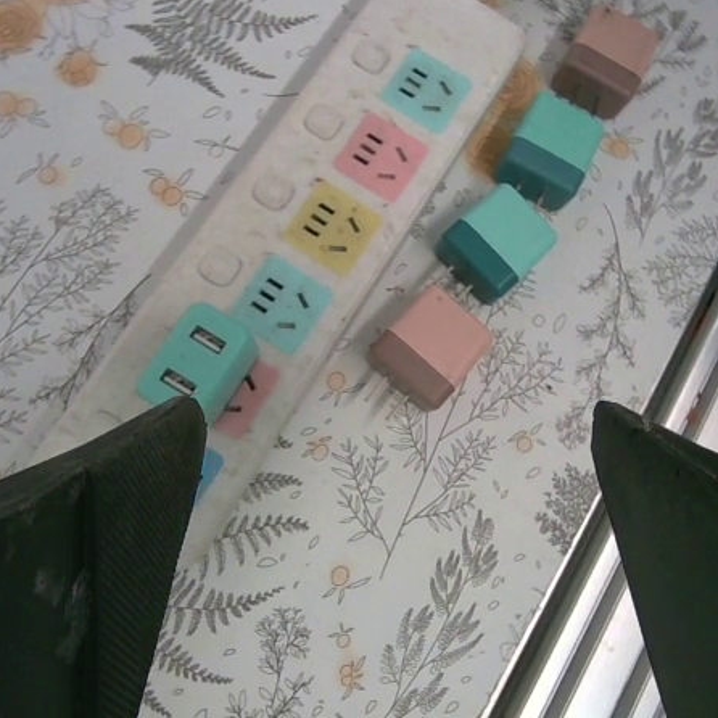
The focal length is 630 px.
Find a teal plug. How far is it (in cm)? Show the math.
Pixel: (554, 142)
Edges: (514, 133), (588, 170)
Apparent size = √((588 − 514)² + (170 − 133)²) = 83 px
Actual size ≈ 4.1 cm
Distance from the camera = focal length × actual size ÷ apparent size = 630 × 4.1 ÷ 83 = 31.1 cm
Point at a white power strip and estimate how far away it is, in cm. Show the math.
Pixel: (325, 202)
Edges: (217, 201), (361, 302)
Apparent size = √((361 − 217)² + (302 − 201)²) = 176 px
Actual size ≈ 7.8 cm
Distance from the camera = focal length × actual size ÷ apparent size = 630 × 7.8 ÷ 176 = 27.9 cm
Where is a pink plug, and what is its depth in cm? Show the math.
Pixel: (430, 351)
Edges: (394, 387), (469, 312)
Apparent size = √((469 − 394)² + (387 − 312)²) = 106 px
Actual size ≈ 4.9 cm
Distance from the camera = focal length × actual size ÷ apparent size = 630 × 4.9 ÷ 106 = 29.1 cm
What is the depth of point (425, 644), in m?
0.29
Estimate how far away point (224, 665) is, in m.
0.27
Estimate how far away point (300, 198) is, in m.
0.28
